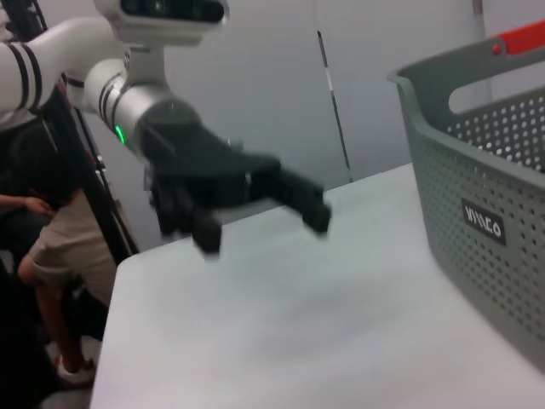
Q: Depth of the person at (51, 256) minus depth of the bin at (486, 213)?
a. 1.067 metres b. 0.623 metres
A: a. 1.067 metres
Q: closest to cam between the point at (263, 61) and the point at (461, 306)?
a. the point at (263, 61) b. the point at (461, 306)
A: b. the point at (461, 306)
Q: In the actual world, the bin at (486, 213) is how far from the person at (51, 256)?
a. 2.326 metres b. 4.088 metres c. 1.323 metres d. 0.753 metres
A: c. 1.323 metres
